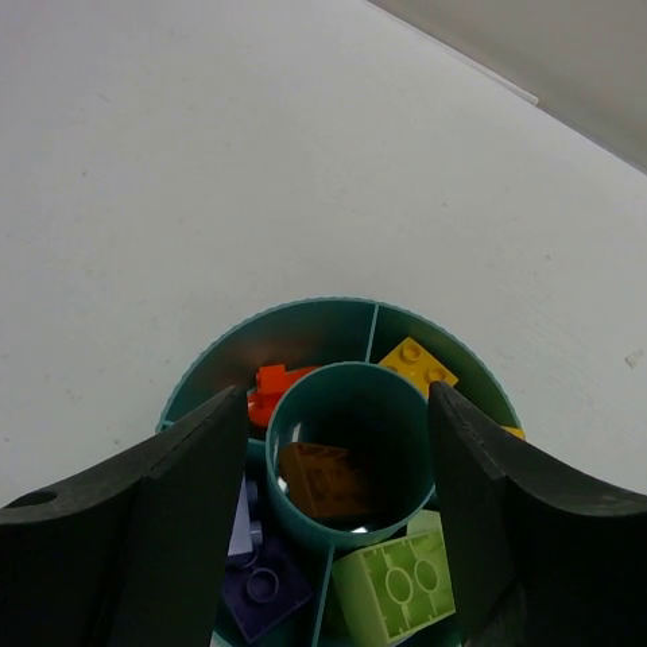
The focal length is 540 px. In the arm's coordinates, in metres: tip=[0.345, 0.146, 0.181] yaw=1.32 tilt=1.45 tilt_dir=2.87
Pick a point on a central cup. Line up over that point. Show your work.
Central cup: pixel (356, 407)
Going straight down, the gripper lands at: (314, 488)
Gap right in the image: about 0.015 m
Gap up in the image: about 0.029 m
Image right, in the arm's axes = (cos(yaw), sin(yaw)) = (cos(1.32), sin(1.32)) = (0.248, 0.969)
Image up, in the arm's axes = (-sin(yaw), cos(yaw)) = (-0.969, 0.248)
Move = gap right * image right + gap up * image up = 0.015 * (0.248, 0.969) + 0.029 * (-0.969, 0.248) = (-0.024, 0.022) m
New position = tip + move = (0.345, 0.146) + (-0.024, 0.022) = (0.321, 0.168) m
Distance to move = sqrt((-0.024)^2 + 0.022^2) = 0.033 m
Lined up before moving (within 0.02 m)? 0.033 >= 0.02, so no
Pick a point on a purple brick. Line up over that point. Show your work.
Purple brick: pixel (263, 592)
Going straight down, the gripper lands at: (314, 488)
Gap right in the image: about -0.018 m
Gap up in the image: about -0.038 m
Image right, in the arm's axes = (cos(yaw), sin(yaw)) = (cos(1.32), sin(1.32)) = (0.248, 0.969)
Image up, in the arm's axes = (-sin(yaw), cos(yaw)) = (-0.969, 0.248)
Move = gap right * image right + gap up * image up = -0.018 * (0.248, 0.969) + (-0.038) * (-0.969, 0.248) = (0.032, -0.027) m
New position = tip + move = (0.345, 0.146) + (0.032, -0.027) = (0.377, 0.119) m
Distance to move = sqrt(0.032^2 + (-0.027)^2) = 0.042 m
Lined up before moving (within 0.02 m)? 0.042 >= 0.02, so no
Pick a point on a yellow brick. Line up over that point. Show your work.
Yellow brick: pixel (410, 360)
Going straight down, the gripper lands at: (314, 488)
Gap right in the image: about 0.041 m
Gap up in the image: about 0.055 m
Image right, in the arm's axes = (cos(yaw), sin(yaw)) = (cos(1.32), sin(1.32)) = (0.248, 0.969)
Image up, in the arm's axes = (-sin(yaw), cos(yaw)) = (-0.969, 0.248)
Move = gap right * image right + gap up * image up = 0.041 * (0.248, 0.969) + 0.055 * (-0.969, 0.248) = (-0.043, 0.053) m
New position = tip + move = (0.345, 0.146) + (-0.043, 0.053) = (0.302, 0.199) m
Distance to move = sqrt((-0.043)^2 + 0.053^2) = 0.068 m
Lined up before moving (within 0.02 m)? 0.068 >= 0.02, so no
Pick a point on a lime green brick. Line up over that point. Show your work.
Lime green brick: pixel (391, 585)
Going straight down, the gripper lands at: (314, 488)
Gap right in the image: about 0.028 m
Gap up in the image: about -0.039 m
Image right, in the arm's axes = (cos(yaw), sin(yaw)) = (cos(1.32), sin(1.32)) = (0.248, 0.969)
Image up, in the arm's axes = (-sin(yaw), cos(yaw)) = (-0.969, 0.248)
Move = gap right * image right + gap up * image up = 0.028 * (0.248, 0.969) + (-0.039) * (-0.969, 0.248) = (0.045, 0.017) m
New position = tip + move = (0.345, 0.146) + (0.045, 0.017) = (0.390, 0.163) m
Distance to move = sqrt(0.045^2 + 0.017^2) = 0.048 m
Lined up before moving (within 0.02 m)? 0.048 >= 0.02, so no
